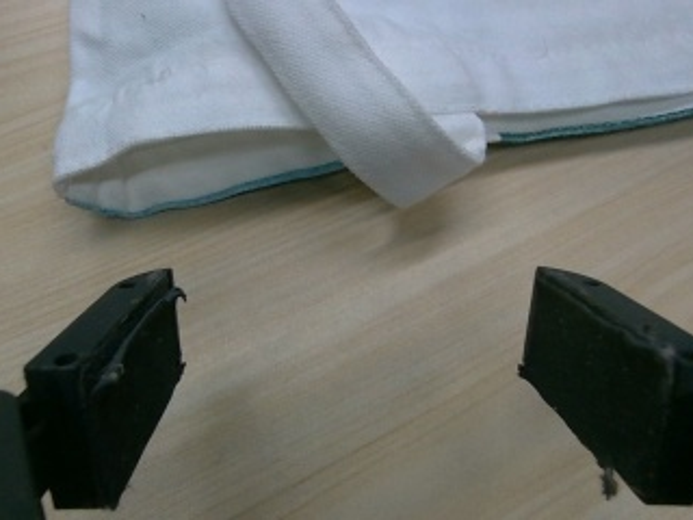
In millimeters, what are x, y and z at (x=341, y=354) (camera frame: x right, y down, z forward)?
(-2, 26, 130)

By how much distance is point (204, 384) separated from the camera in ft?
0.406

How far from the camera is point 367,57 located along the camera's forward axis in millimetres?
144

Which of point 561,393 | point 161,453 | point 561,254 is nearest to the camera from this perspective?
point 561,393

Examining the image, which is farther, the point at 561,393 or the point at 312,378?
the point at 312,378

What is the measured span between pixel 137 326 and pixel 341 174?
0.097 metres

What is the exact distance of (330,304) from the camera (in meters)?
0.136

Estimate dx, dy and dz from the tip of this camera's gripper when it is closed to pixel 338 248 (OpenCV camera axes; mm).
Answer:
(-5, -11, 31)

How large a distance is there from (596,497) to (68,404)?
0.122 m

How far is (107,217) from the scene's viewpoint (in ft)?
0.474

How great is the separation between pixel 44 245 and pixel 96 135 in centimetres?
3.8

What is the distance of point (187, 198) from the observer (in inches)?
5.90

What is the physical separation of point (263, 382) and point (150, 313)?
51mm

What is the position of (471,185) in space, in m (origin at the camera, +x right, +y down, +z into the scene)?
(0.041, -0.025, 0.159)

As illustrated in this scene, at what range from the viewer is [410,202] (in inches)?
5.98

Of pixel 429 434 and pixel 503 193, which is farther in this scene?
pixel 503 193

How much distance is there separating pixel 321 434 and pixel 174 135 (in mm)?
96

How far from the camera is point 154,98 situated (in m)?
0.146

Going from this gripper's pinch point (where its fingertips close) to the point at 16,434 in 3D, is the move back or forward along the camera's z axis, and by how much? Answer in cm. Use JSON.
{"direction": "back", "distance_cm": 5.9}

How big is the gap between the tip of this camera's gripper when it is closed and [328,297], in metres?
0.025

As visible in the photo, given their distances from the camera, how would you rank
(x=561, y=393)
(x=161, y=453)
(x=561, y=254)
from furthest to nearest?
(x=561, y=254) → (x=161, y=453) → (x=561, y=393)

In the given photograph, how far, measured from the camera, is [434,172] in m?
0.149

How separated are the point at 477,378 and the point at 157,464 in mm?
86

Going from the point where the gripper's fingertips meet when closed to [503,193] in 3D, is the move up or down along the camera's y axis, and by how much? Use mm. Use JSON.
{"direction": "up", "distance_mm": 29}

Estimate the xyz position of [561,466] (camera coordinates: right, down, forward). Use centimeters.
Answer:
(5.4, 5.2, 12.1)

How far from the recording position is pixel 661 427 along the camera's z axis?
0.068 meters

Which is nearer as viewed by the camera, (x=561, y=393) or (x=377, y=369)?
(x=561, y=393)
